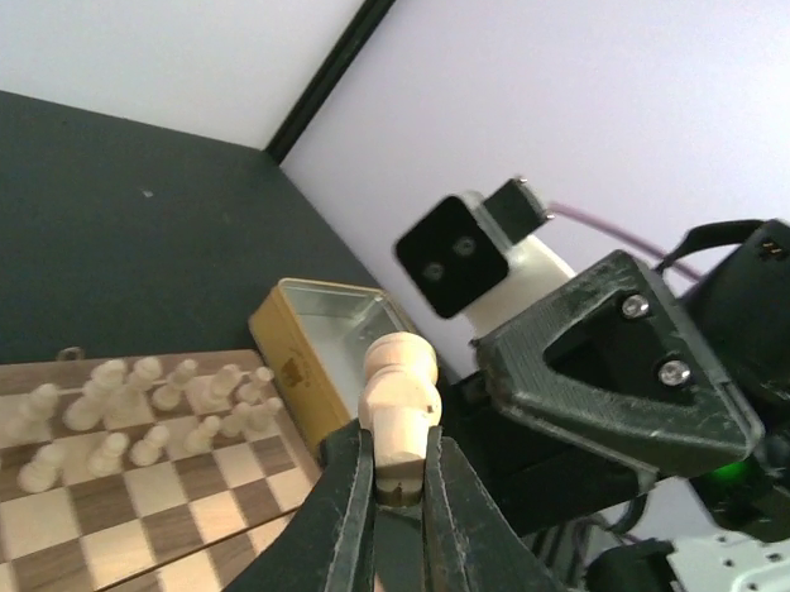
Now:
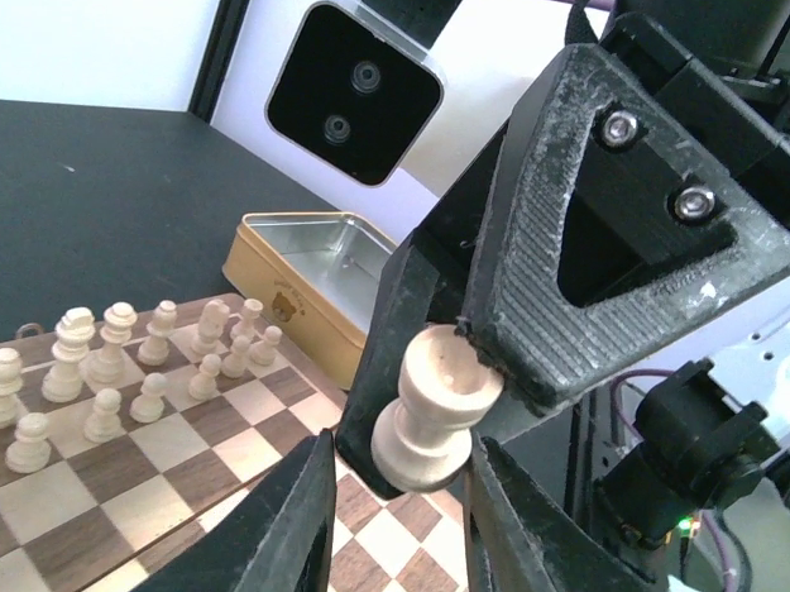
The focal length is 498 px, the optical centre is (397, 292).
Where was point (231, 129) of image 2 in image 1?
[298, 176]
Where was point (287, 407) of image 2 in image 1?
[265, 477]
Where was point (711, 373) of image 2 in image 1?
[669, 557]
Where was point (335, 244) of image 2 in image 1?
[359, 314]
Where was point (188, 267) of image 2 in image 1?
[220, 311]
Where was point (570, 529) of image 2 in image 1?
on the gripper
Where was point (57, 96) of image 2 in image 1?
[156, 118]
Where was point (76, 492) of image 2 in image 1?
[65, 520]
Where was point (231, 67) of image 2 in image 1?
[314, 121]
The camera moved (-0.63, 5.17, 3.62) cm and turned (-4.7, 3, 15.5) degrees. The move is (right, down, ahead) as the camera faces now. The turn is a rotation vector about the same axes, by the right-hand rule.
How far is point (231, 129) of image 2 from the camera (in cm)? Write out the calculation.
In image 1: (298, 176)
Lens distortion: small
Corrected for the turn = (298, 176) rotated by (4.7, -3, -15.5) degrees = (234, 166)
Parallax in y = 166 - 129 = 37 px
Pixels from centre = 166 - 292 = -126 px
Depth = (focal length * move down - pixels from centre * move ahead) / parallax = (498 * 5.17 - (-126) * 3.62) / 37 = (2574.66 - (-456.12)) / 37 = 3030.78 / 37 = 81.9 cm
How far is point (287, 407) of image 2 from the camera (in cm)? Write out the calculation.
In image 1: (265, 477)
Lens distortion: small
Corrected for the turn = (265, 477) rotated by (4.7, -3, -15.5) degrees = (290, 465)
Parallax in y = 465 - 407 = 58 px
Pixels from centre = 465 - 292 = 173 px
Depth = (focal length * move down - pixels from centre * move ahead) / parallax = (498 * 5.17 - 173 * 3.62) / 58 = (2574.66 - 626.26) / 58 = 1948.4 / 58 = 33.6 cm
